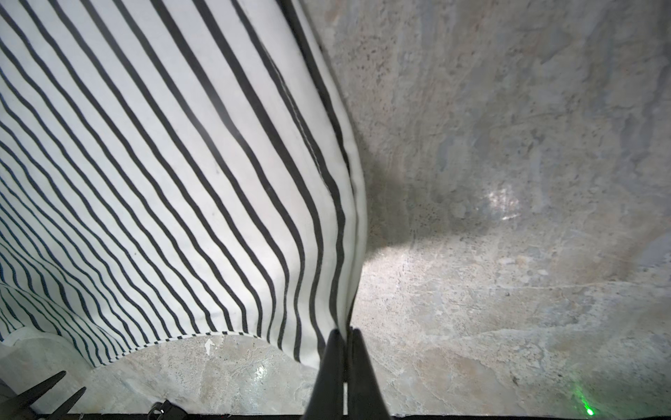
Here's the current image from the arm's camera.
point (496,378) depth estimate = 13.4 cm.
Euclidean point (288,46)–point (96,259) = 22.8 cm.
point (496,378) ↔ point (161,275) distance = 23.4 cm.
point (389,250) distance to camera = 12.1 cm.
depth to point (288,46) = 9.6 cm.
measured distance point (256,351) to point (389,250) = 14.4 cm.
